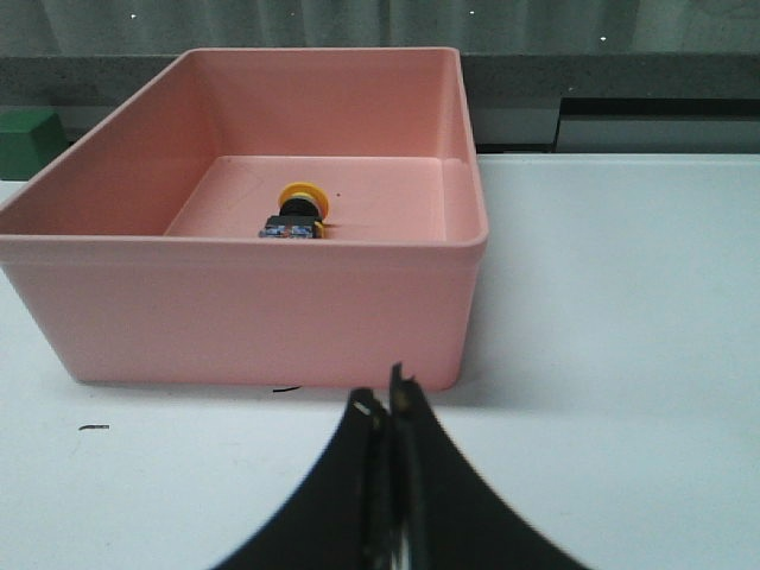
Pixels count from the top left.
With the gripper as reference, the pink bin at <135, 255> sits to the left.
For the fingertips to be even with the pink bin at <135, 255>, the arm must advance 155 mm.
